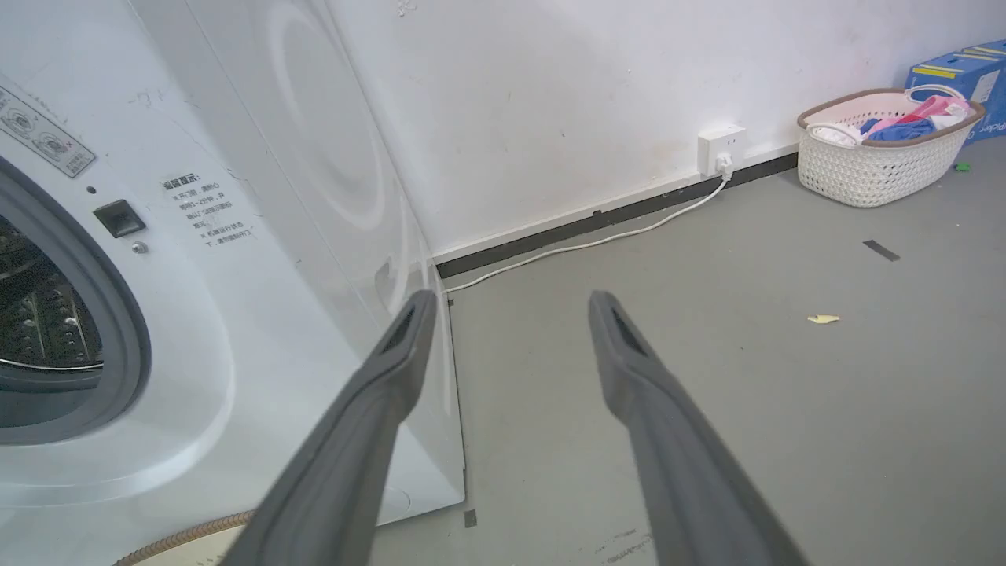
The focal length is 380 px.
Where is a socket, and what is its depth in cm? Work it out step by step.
Pixel: (725, 140)
Edge pixels: (698, 156), (748, 144)
Apparent span = √((748 - 698)² + (156 - 144)²) = 51 px
Real span ≈ 11.1 cm
Distance = focal length · real span / apparent span = 380 · 11.1 / 51 = 82.7 cm
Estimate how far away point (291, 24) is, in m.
0.396
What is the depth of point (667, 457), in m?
0.067
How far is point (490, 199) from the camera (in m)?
0.853
